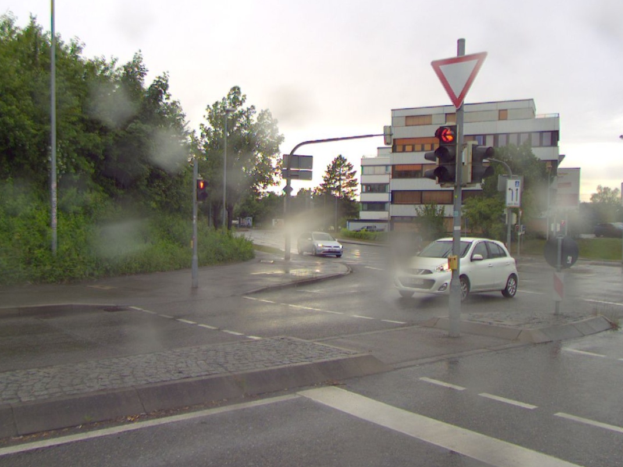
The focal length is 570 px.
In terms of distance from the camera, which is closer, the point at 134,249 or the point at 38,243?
the point at 38,243

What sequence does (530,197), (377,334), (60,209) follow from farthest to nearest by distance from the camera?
(530,197) > (60,209) > (377,334)

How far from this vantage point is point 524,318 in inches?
369

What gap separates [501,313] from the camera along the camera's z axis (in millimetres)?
10094

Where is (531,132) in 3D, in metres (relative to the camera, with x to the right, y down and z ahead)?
(26.56, -11.80, 73.90)

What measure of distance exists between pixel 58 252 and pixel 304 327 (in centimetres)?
868

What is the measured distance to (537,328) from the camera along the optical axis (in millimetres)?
8985

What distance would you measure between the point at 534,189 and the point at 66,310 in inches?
2449

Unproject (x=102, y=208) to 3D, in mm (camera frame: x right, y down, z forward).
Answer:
(-7369, -840, 19382)

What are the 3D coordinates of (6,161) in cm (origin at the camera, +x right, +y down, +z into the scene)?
(-947, -213, 1675)

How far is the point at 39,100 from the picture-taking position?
696 inches

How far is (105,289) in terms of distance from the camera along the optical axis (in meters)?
15.9

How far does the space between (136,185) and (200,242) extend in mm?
4107

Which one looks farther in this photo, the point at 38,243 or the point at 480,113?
the point at 480,113

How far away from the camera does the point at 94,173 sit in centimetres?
2172

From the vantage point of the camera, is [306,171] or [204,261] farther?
[306,171]

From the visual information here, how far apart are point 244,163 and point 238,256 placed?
2177 cm

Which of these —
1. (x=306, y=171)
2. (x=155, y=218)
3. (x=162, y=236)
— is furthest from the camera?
(x=306, y=171)

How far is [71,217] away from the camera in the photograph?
17.4 metres

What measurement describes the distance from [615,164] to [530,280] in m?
33.0

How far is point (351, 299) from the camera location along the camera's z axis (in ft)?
42.7

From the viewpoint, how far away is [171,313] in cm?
1001

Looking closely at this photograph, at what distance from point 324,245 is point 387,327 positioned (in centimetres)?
2596
